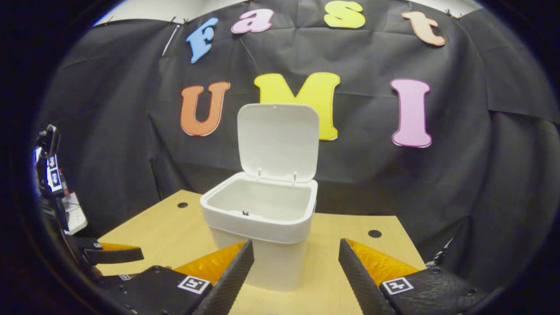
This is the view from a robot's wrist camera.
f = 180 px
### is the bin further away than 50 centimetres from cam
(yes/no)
No

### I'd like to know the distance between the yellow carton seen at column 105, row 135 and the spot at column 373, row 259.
No yellow carton in this image

